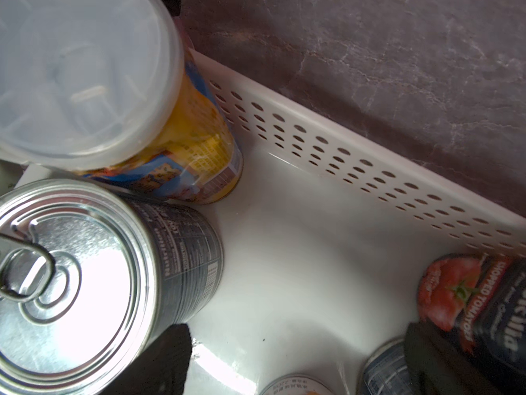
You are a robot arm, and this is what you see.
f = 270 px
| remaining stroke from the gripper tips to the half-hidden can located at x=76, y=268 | 20 mm |
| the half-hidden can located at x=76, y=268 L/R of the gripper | Left |
